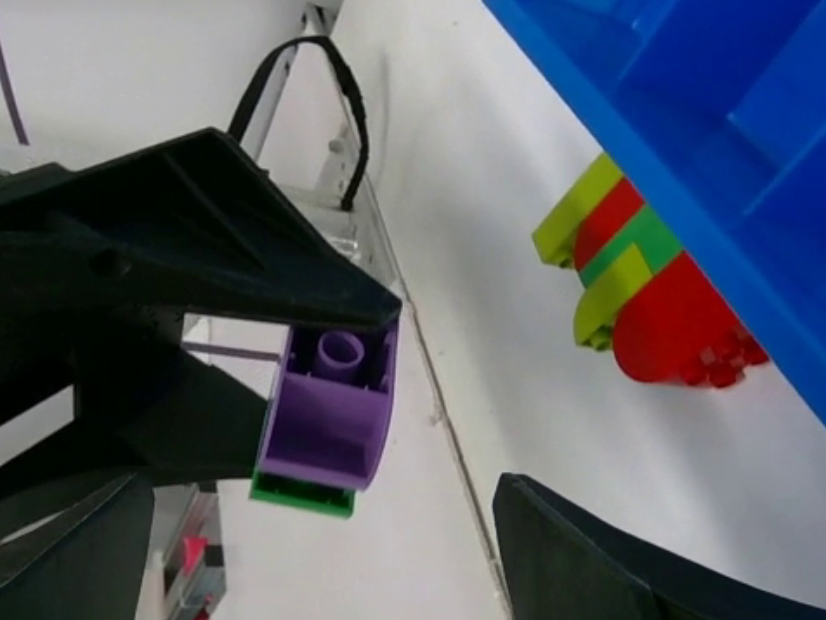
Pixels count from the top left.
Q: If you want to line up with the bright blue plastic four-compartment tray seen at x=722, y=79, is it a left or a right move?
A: Right
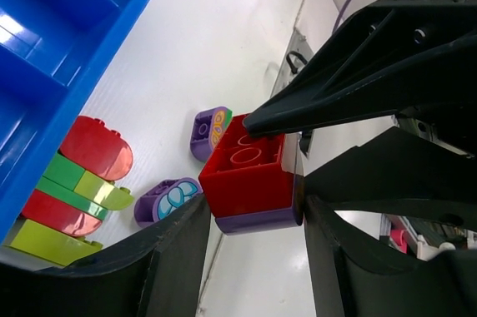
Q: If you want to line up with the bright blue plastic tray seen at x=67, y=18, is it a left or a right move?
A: Left
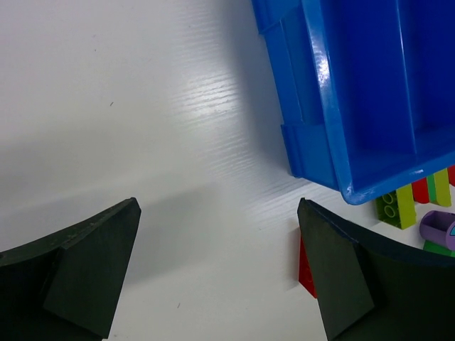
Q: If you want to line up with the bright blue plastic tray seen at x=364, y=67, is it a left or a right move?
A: Right
